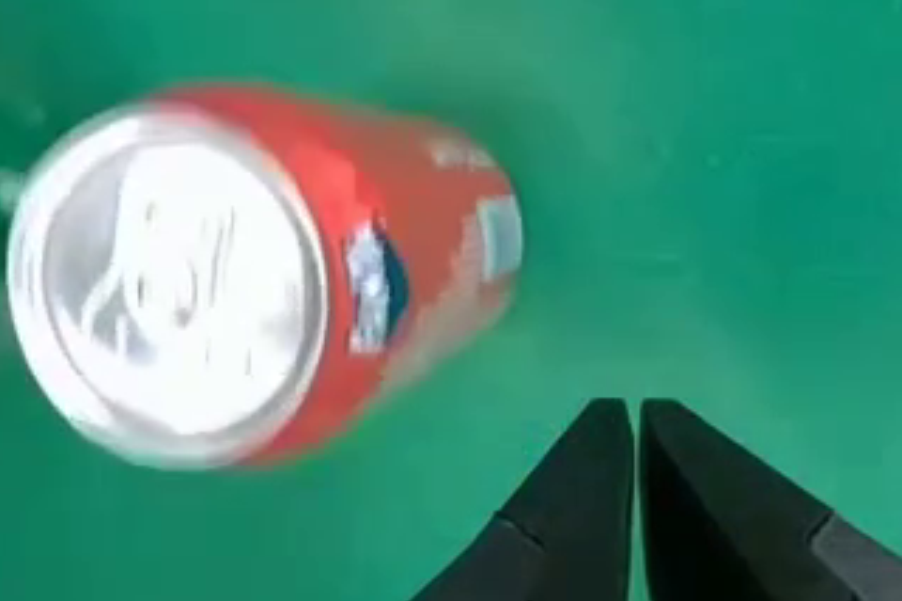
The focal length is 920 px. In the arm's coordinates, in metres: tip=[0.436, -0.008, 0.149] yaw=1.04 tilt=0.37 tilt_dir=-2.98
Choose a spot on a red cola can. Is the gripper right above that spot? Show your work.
Red cola can: at (269, 235)
Spot straight below the gripper: (729, 327)
Offset right in the image: about -0.060 m
Offset up in the image: about 0.025 m
Image right, in the arm's axes = (cos(yaw), sin(yaw)) = (cos(1.04), sin(1.04)) = (0.506, 0.862)
Image up, in the arm's axes = (-sin(yaw), cos(yaw)) = (-0.862, 0.506)
Move = offset right * image right + offset up * image up = -0.060 * (0.506, 0.862) + 0.025 * (-0.862, 0.506) = (-0.052, -0.039) m
New position = tip + move = (0.436, -0.008) + (-0.052, -0.039) = (0.384, -0.047) m
Length of the move = sqrt((-0.052)^2 + (-0.039)^2) = 0.065 m
Lined up (within 0.02 m)? 0.065 >= 0.02, so no
